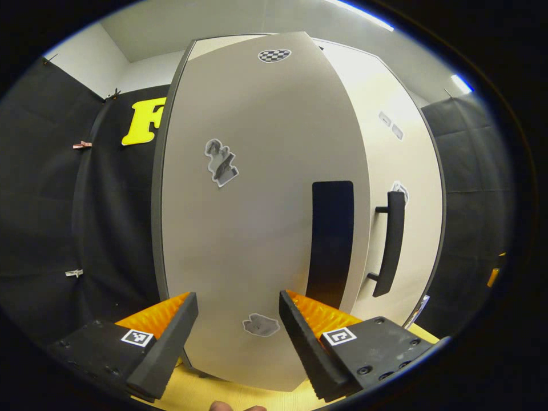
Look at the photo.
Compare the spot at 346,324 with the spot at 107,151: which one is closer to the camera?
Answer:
spot at 346,324
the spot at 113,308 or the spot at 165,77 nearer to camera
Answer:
spot at 113,308
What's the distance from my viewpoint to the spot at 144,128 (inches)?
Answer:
25.1
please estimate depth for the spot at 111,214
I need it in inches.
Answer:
22.6
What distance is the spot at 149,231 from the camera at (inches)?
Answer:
24.9
